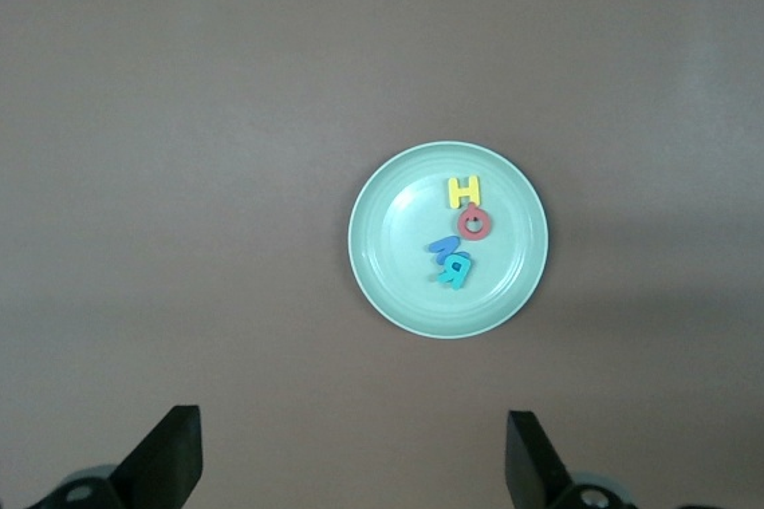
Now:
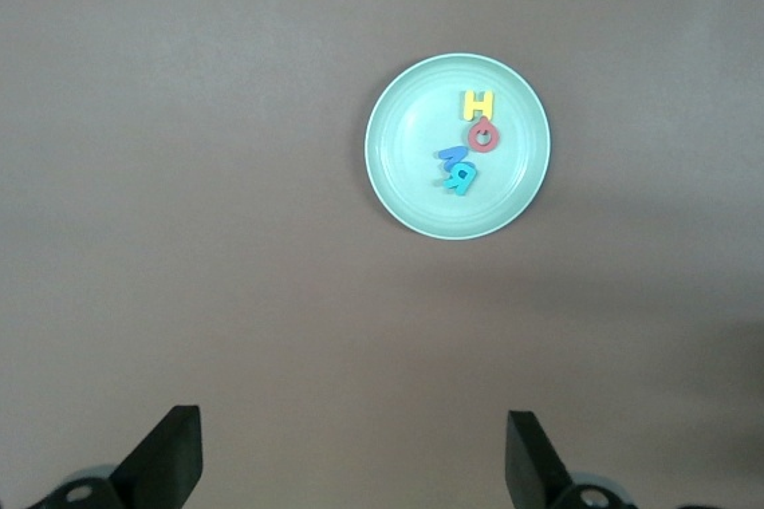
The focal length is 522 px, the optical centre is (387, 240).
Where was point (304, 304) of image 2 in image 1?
[307, 420]
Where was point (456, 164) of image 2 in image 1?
[449, 255]
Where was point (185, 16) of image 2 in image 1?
[163, 140]
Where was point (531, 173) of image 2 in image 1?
[531, 257]
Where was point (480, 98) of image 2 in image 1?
[465, 184]
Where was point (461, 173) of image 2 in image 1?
[455, 265]
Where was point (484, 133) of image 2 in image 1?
[474, 219]
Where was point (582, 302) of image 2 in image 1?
[614, 392]
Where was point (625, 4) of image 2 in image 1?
[607, 68]
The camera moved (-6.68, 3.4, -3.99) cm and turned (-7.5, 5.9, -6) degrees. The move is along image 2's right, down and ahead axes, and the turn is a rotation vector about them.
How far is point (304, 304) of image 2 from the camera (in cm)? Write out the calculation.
Same point in image 1: (307, 420)
Lens distortion: small
Corrected for the turn = (307, 420) rotated by (7.5, -5.9, 6) degrees = (240, 338)
Parallax in x = 240 − 304 = -64 px
Pixels from centre = 240 − 387 = -147 px
Depth = (focal length × move right − pixels from centre × move ahead) / parallax = (522 × (-6.68) − (-147) × (-3.99)) / (-64) = (-3486.96 − 586.53) / (-64) = -4073.49 / (-64) = 63.6 cm
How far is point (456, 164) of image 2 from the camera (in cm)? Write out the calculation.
Same point in image 1: (449, 255)
Lens distortion: small
Corrected for the turn = (449, 255) rotated by (7.5, -5.9, 6) degrees = (397, 190)
Parallax in x = 397 − 456 = -59 px
Pixels from centre = 397 − 387 = 10 px
Depth = (focal length × move right − pixels from centre × move ahead) / parallax = (522 × (-6.68) − 10 × (-3.99)) / (-59) = (-3486.96 − (-39.9)) / (-59) = -3447.06 / (-59) = 58.4 cm
